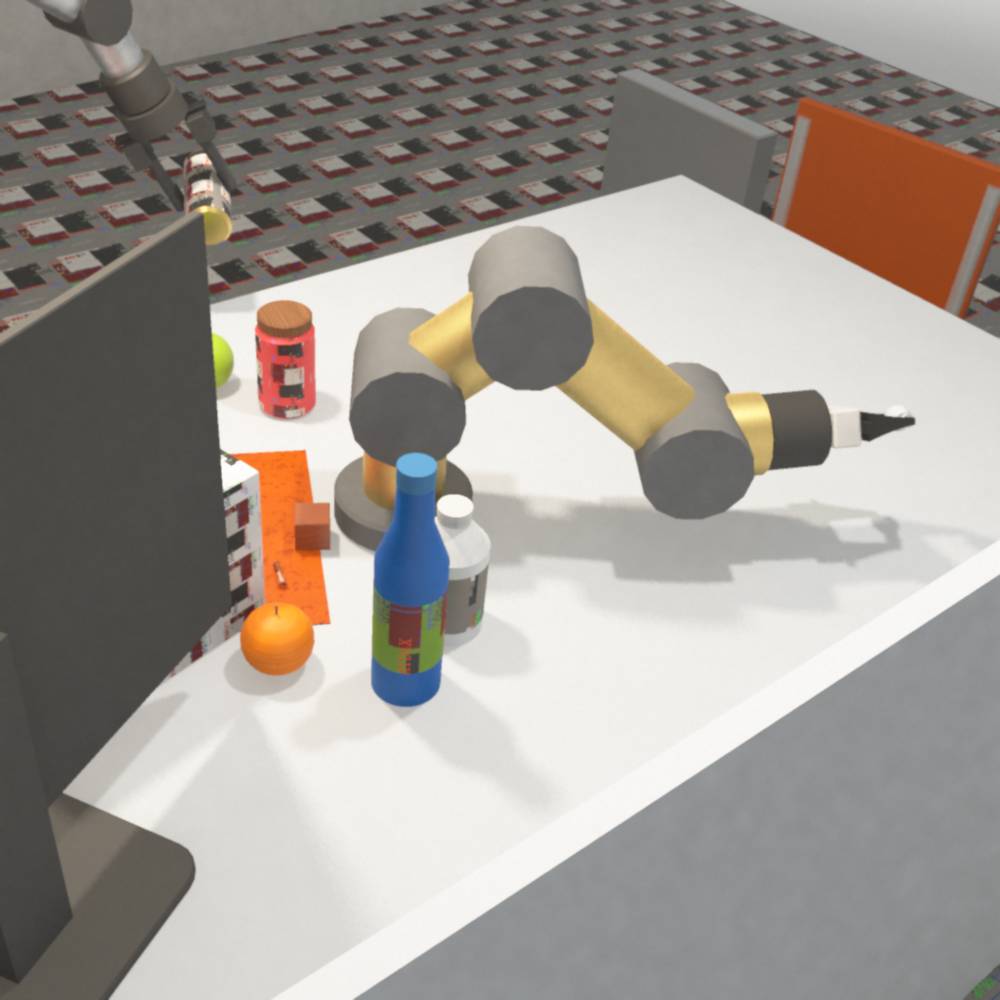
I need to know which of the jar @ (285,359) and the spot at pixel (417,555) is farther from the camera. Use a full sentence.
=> Given the jar @ (285,359) and the spot at pixel (417,555), the farther one from the lens is the jar @ (285,359).
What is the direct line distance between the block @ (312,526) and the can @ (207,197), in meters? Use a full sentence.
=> Between the block @ (312,526) and the can @ (207,197), the distance is 0.482 metres.
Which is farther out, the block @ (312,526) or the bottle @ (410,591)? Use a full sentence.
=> Of the block @ (312,526) and the bottle @ (410,591), the one with the larger depth is the block.
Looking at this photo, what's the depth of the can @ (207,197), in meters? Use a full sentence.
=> The distance between the lens and the can @ (207,197) is 1.401 metres.
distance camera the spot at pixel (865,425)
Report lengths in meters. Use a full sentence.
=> Looking through the camera, the spot at pixel (865,425) is about 1.125 metres away.
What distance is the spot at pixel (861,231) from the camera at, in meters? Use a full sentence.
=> In camera coordinates, the spot at pixel (861,231) has a depth of 2.272 metres.
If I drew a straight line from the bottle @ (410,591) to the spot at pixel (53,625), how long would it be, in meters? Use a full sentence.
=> The distance of the bottle @ (410,591) from the spot at pixel (53,625) is about 0.279 metres.
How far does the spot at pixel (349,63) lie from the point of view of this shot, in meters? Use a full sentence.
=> The distance between the lens and the spot at pixel (349,63) is 4.665 metres.
